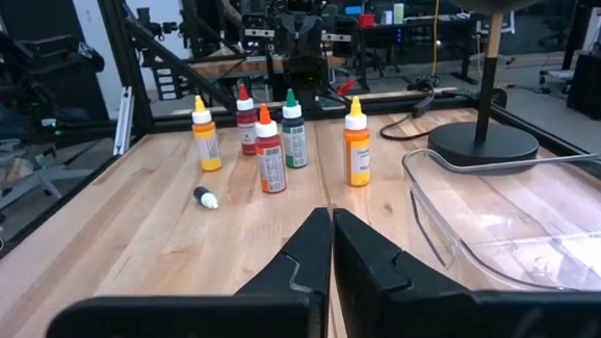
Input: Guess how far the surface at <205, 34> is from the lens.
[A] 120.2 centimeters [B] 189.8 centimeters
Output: [B] 189.8 centimeters
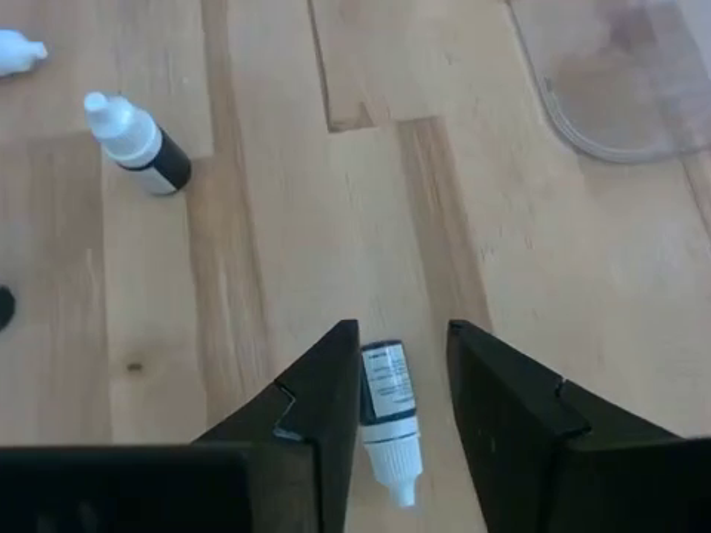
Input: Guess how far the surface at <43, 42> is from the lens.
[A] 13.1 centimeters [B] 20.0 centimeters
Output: [B] 20.0 centimeters
